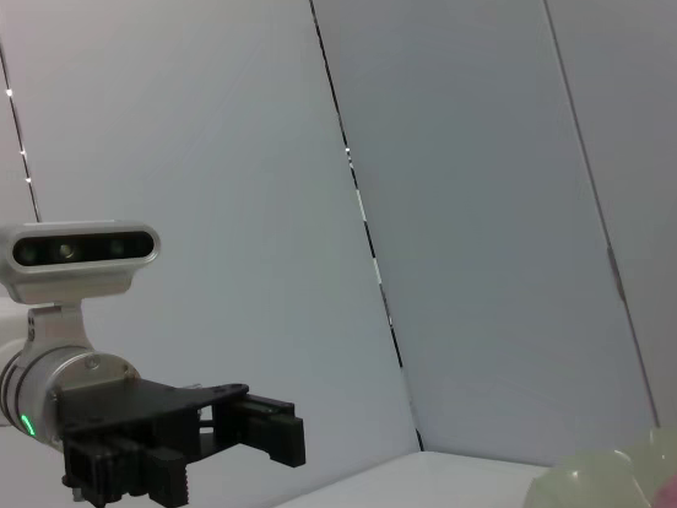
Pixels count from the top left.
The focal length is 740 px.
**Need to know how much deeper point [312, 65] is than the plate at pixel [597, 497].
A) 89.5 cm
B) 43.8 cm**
B

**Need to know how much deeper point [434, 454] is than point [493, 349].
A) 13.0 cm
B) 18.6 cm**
A

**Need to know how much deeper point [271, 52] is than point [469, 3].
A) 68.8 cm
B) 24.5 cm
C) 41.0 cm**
B

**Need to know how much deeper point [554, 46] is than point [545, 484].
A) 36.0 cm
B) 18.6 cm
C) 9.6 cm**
C

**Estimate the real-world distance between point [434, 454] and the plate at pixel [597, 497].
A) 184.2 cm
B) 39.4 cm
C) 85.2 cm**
B

